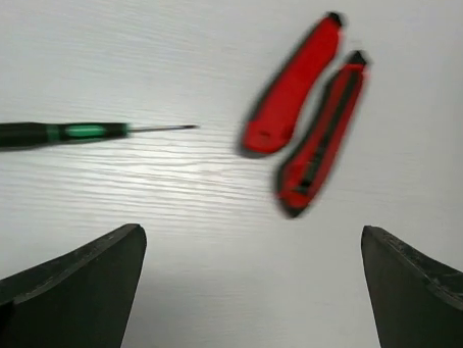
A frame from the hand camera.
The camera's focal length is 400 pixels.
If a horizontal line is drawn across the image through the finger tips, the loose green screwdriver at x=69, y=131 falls above it.
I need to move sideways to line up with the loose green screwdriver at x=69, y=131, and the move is 12.7 cm left.
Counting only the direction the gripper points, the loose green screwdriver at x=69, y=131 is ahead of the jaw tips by 11.7 cm.
